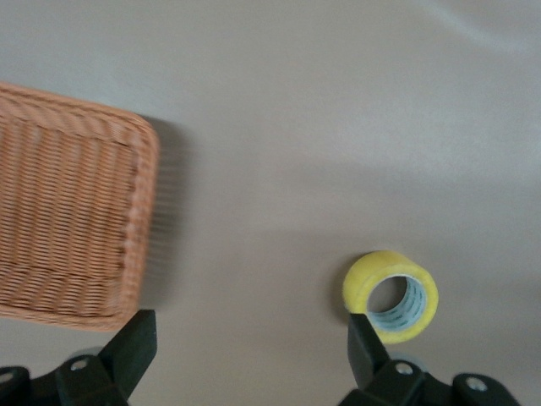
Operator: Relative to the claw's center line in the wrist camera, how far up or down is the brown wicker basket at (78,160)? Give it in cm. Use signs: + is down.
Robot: -9.7
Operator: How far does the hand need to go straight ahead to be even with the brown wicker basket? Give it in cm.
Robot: 22.6
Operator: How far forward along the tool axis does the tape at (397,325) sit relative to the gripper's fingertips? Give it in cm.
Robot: 25.6
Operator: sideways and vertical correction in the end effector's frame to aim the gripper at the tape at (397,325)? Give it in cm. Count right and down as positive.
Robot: [+17.4, +11.7]
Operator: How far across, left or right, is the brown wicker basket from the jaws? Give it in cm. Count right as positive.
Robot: -21.9
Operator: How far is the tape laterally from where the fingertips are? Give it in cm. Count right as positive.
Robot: +17.4
